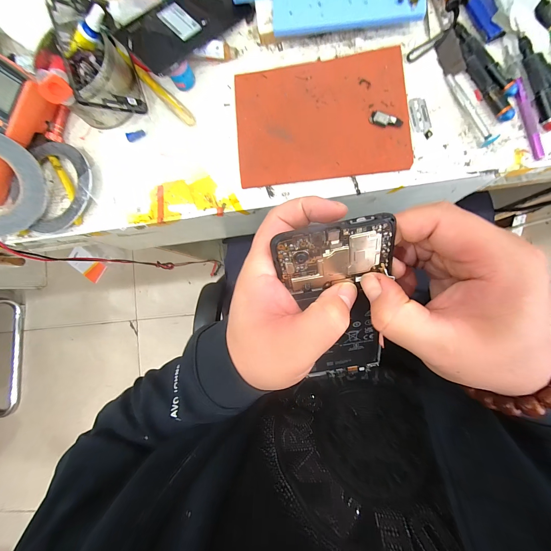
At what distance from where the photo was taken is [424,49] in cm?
29.8

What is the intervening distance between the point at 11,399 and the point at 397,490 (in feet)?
6.00

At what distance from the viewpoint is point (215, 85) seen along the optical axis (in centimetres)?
33.0

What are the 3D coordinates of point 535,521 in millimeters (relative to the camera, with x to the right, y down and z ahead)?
(140, 133, 136)

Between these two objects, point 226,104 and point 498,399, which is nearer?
point 498,399

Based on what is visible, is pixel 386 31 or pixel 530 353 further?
pixel 386 31

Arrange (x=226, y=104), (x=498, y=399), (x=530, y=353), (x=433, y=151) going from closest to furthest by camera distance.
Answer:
1. (x=530, y=353)
2. (x=498, y=399)
3. (x=433, y=151)
4. (x=226, y=104)

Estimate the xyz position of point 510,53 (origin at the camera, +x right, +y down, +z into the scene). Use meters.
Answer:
(0.267, -0.253, 0.287)

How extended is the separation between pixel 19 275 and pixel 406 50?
1536mm

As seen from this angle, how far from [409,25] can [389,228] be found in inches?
13.17

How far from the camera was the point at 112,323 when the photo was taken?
118.6 centimetres

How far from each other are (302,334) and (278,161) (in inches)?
9.51

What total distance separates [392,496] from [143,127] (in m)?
0.47

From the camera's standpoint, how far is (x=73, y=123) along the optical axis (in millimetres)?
355

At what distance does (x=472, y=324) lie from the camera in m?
0.13

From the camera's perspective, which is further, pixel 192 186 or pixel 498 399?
pixel 192 186

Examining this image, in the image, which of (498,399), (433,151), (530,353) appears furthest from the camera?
(433,151)

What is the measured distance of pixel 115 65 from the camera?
0.975 ft

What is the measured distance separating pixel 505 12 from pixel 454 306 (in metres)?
0.36

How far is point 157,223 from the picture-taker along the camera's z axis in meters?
0.33

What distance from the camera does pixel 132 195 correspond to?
1.103 feet

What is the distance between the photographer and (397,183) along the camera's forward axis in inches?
11.60

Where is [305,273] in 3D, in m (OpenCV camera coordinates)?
(0.019, -0.001, 0.162)
